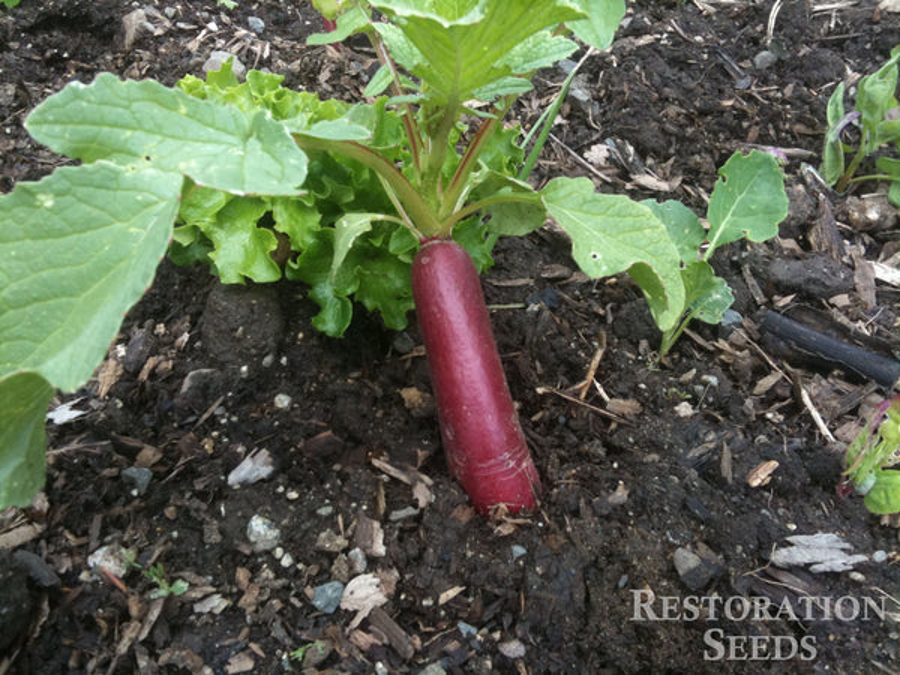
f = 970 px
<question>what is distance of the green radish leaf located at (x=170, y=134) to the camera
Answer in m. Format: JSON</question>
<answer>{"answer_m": 0.335}</answer>
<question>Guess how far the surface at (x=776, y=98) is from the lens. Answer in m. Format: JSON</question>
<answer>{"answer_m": 0.643}</answer>
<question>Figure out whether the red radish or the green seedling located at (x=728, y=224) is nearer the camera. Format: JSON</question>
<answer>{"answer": "red radish"}</answer>
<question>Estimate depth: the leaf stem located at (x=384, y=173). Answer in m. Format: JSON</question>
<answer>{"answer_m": 0.410}</answer>
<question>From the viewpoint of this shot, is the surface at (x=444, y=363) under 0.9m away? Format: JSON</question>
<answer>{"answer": true}</answer>
